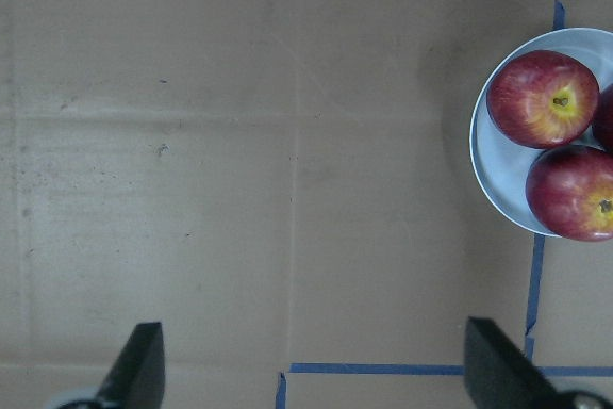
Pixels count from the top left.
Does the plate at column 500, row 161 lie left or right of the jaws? Should be right.
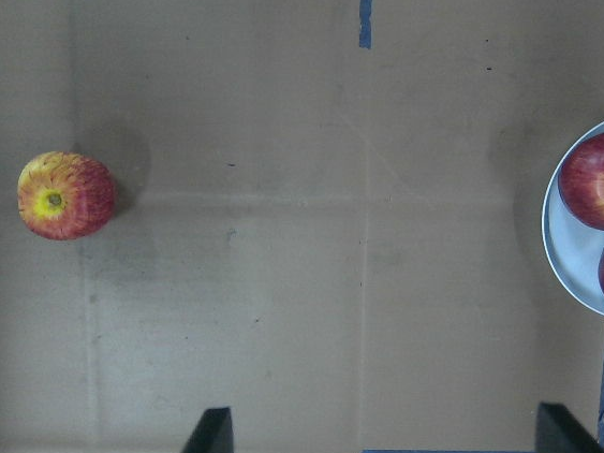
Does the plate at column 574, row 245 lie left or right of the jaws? Should be right.
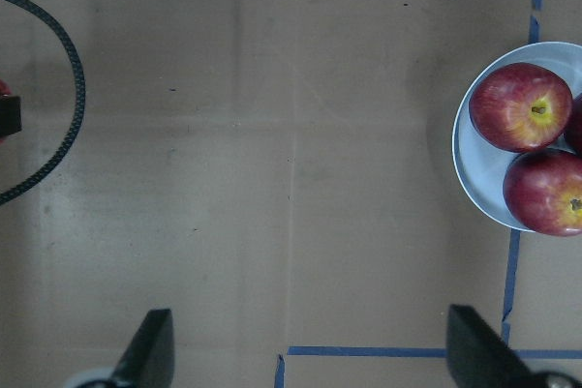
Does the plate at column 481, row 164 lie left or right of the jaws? Should be right.
